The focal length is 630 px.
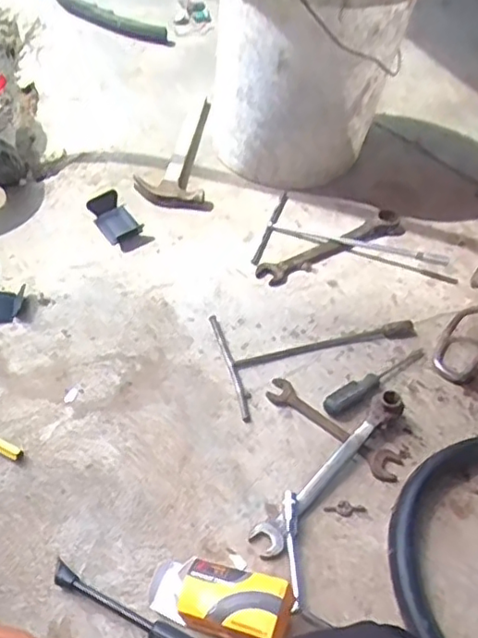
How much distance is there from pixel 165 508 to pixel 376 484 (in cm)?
27.0

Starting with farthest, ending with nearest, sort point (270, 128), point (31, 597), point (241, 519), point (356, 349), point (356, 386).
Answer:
point (270, 128), point (356, 349), point (356, 386), point (241, 519), point (31, 597)

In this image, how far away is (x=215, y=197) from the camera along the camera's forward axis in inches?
45.82

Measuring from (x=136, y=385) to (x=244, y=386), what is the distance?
0.507ft

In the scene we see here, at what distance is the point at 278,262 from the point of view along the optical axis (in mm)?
1060

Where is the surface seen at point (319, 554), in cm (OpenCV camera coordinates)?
(9.7, 28.1, 73.6)

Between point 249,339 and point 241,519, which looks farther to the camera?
point 249,339

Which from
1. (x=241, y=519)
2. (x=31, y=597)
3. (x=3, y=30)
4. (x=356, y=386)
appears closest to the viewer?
(x=31, y=597)

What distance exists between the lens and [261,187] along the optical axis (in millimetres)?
1217

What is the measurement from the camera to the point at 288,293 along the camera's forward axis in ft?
3.37

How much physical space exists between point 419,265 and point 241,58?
444 millimetres

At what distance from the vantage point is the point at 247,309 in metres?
1.00

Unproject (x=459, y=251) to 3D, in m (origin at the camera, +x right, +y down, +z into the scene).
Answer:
(0.368, -0.107, 1.148)

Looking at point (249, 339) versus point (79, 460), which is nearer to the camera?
point (79, 460)

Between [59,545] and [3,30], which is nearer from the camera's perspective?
[59,545]

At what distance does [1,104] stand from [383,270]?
1172 mm

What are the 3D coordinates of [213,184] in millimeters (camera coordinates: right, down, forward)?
(-50, -235, 1183)

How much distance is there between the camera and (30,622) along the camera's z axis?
0.66 meters

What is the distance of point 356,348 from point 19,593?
58.2 centimetres

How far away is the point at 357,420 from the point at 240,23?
2.130ft

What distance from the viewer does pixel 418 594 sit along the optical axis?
70.0 cm

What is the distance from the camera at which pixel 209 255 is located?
106.4 cm

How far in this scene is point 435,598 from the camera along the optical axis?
2.336 ft
